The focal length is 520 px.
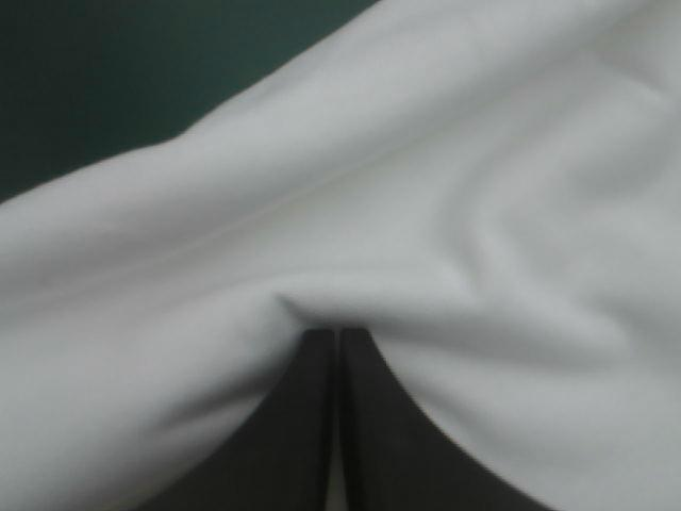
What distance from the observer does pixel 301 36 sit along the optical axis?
0.448 feet

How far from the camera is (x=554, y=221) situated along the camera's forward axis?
134 mm

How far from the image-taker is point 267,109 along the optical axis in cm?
12.5

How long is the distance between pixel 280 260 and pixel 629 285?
3.38 inches

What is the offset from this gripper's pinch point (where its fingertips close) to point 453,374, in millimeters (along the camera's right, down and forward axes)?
(26, 3, 5)

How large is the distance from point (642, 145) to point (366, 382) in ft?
0.33

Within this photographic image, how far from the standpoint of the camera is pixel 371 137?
129 millimetres

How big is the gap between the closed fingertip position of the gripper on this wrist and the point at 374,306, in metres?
0.02

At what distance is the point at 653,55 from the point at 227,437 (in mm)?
147

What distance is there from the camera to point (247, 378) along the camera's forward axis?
0.12m

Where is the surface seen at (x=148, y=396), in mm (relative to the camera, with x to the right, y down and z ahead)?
(-40, 36, 112)

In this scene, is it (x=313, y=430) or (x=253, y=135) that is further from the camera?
(x=253, y=135)

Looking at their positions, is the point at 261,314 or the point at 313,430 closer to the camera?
the point at 313,430

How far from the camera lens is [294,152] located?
0.407ft

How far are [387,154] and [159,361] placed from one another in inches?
2.87

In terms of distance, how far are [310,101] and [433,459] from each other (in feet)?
0.28

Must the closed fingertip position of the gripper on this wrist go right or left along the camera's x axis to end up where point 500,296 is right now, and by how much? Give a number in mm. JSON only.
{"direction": "right", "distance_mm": 37}

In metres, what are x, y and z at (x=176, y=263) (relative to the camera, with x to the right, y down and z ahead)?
(-0.038, 0.008, 0.124)

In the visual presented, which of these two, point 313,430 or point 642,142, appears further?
point 642,142

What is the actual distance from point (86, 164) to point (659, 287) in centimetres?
14.4

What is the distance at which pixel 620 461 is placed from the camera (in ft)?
0.41

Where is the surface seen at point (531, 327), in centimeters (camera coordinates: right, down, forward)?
(4.6, 2.3, 12.5)

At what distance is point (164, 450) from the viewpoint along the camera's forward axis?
11.5cm

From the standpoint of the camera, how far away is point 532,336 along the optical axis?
0.12m
